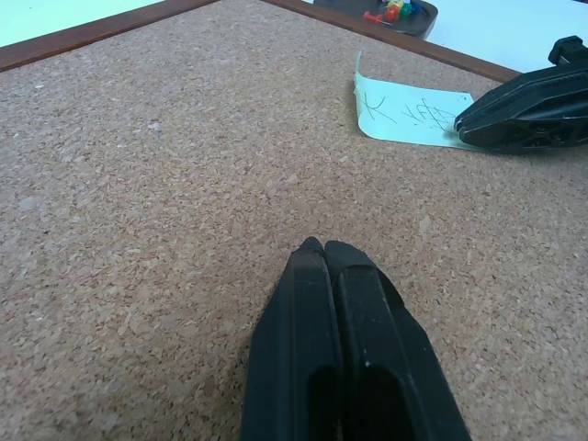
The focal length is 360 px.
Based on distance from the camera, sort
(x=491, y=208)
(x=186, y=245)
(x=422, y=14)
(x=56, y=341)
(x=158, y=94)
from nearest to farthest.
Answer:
(x=56, y=341) → (x=186, y=245) → (x=491, y=208) → (x=158, y=94) → (x=422, y=14)

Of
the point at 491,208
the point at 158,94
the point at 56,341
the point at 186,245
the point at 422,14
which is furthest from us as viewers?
the point at 422,14

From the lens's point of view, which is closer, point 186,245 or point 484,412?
point 484,412

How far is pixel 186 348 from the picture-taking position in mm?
85

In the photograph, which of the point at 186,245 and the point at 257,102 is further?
the point at 257,102

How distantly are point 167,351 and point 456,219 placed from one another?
10.1cm

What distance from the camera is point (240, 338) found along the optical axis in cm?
8.8

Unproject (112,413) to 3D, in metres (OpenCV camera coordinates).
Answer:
(-0.038, 0.039, 0.074)

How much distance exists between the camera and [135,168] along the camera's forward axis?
0.12 meters

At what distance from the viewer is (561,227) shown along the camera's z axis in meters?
0.13

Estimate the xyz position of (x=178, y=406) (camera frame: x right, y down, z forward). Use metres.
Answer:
(-0.025, 0.039, 0.077)

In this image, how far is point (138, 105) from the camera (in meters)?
0.15

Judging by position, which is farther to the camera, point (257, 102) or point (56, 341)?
point (257, 102)

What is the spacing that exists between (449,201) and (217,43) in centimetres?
15.1

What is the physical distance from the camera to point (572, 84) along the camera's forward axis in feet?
0.45

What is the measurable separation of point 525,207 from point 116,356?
0.14 metres

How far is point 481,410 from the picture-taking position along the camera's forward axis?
0.08m

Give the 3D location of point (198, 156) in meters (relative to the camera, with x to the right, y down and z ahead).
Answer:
(-0.035, -0.025, 0.132)

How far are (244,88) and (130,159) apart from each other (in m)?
0.07

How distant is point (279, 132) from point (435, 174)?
6.4 cm

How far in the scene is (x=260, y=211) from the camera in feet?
0.38

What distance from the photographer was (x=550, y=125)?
0.14m
